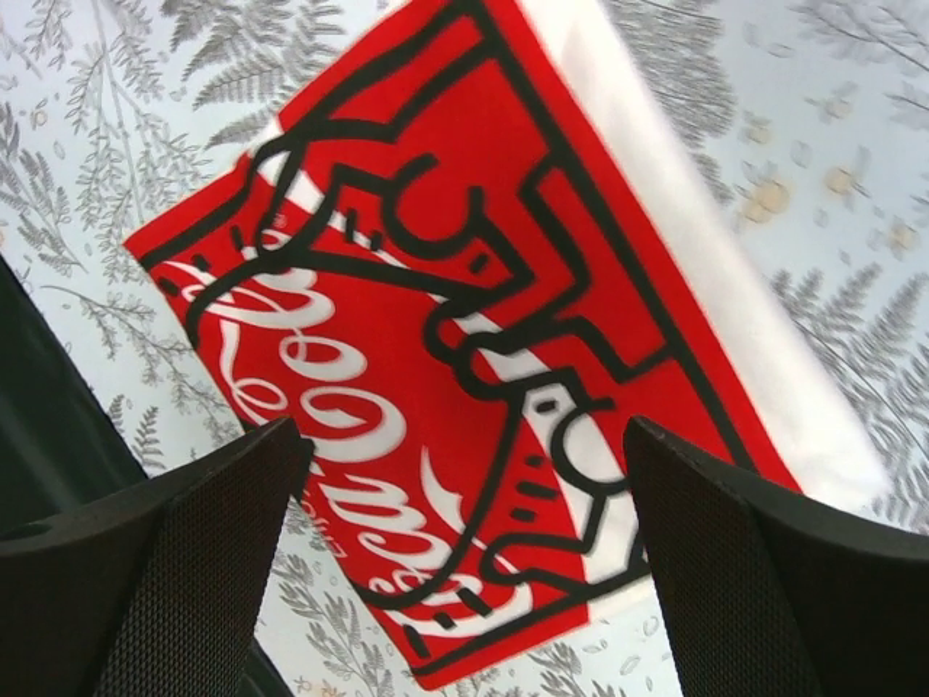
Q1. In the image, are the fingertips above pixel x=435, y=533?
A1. Yes.

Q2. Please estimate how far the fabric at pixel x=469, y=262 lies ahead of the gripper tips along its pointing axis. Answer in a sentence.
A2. It's 0.087 m.

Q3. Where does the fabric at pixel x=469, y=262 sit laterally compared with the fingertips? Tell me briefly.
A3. Should be 0.003 m right.

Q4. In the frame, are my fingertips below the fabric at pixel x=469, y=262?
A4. Yes.

